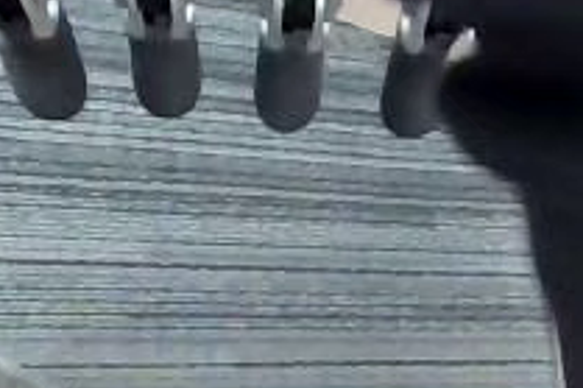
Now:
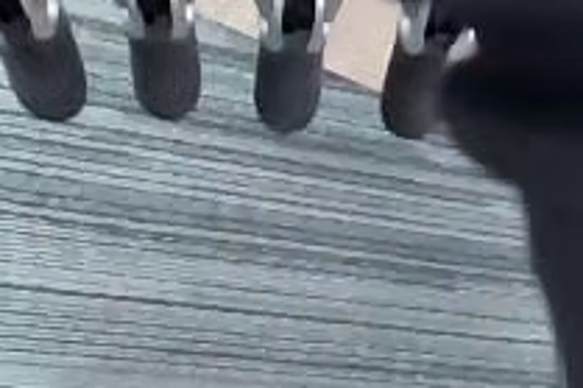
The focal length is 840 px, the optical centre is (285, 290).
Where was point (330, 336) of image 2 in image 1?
[305, 286]
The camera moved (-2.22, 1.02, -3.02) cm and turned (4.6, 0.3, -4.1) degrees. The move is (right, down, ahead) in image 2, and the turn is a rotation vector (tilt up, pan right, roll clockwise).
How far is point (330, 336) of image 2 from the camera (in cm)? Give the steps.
Same point in image 1: (305, 286)
Lens distortion: small
Corrected for the turn = (305, 286) rotated by (-4.6, -0.3, 4.1) degrees = (298, 355)
Disparity in x = 298 − 330 = -32 px
Pixels from centre = 298 − 285 = 13 px
Depth = (focal length × move right − pixels from centre × move ahead) ÷ disparity = (840 × (-2.22) − 13 × (-3.02)) ÷ (-32) = (-1864.8 − (-39.26)) ÷ (-32) = -1825.54 ÷ (-32) = 57.0 cm
